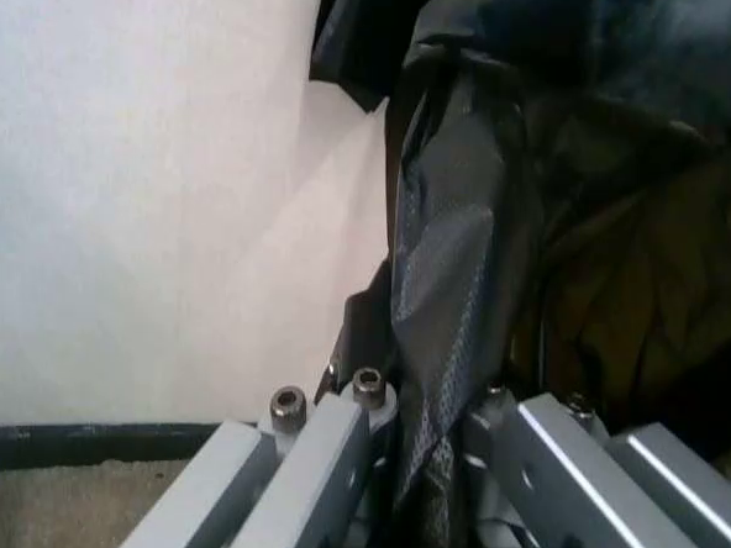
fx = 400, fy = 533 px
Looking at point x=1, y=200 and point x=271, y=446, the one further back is point x=1, y=200.
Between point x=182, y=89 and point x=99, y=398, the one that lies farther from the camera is point x=99, y=398.
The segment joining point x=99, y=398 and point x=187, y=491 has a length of 18.7 in.
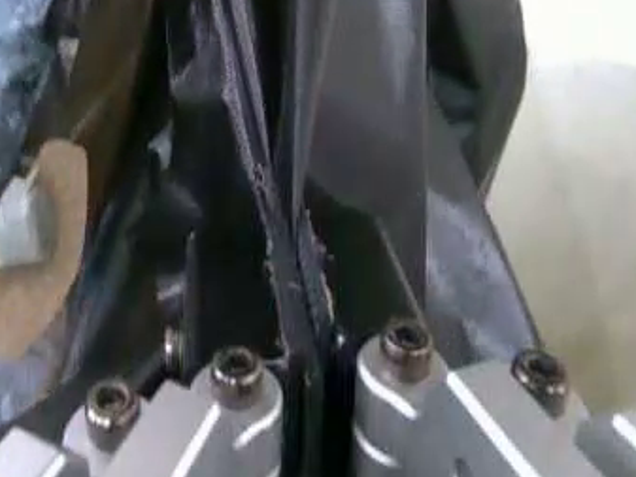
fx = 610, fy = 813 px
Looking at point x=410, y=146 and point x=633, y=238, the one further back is point x=633, y=238.
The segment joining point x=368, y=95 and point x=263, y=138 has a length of 1.0 in.
